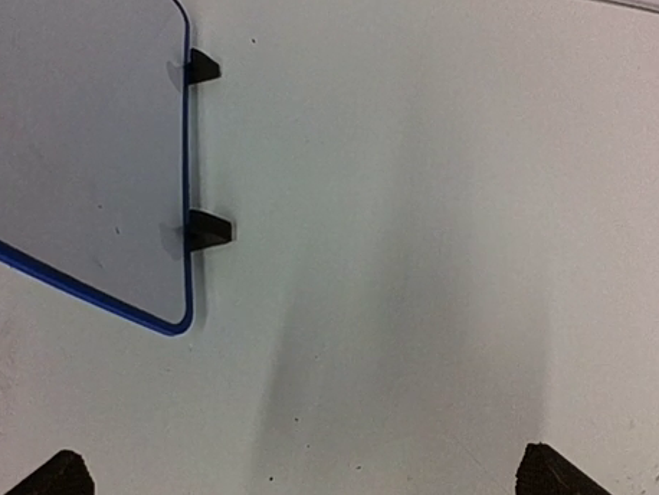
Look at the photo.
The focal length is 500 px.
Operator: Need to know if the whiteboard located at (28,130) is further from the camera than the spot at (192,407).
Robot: no
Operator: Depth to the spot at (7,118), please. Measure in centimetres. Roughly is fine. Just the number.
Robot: 18
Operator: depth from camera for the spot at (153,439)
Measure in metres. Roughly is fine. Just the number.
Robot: 0.26
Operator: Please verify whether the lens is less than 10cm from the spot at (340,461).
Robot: no
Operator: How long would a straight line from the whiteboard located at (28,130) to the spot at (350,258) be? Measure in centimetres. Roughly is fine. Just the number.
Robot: 19
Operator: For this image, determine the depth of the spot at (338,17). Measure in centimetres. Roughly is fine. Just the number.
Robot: 40
